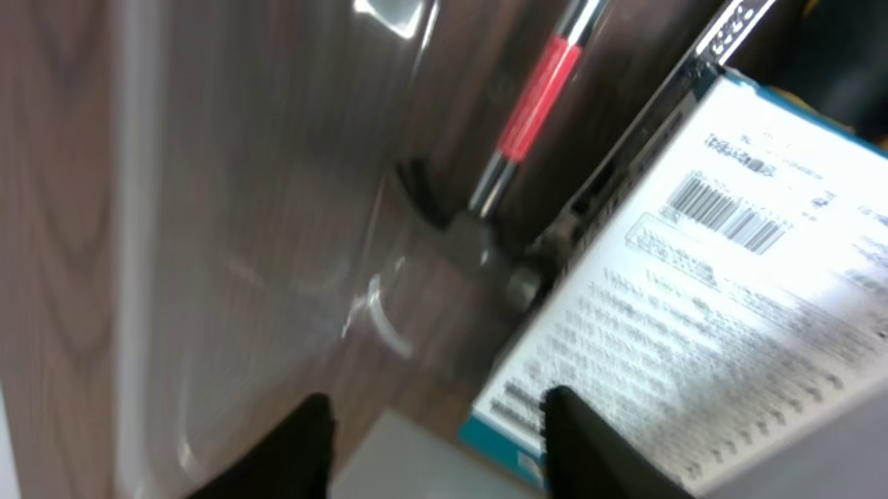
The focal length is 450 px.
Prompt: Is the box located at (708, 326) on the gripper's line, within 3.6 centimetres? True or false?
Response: false

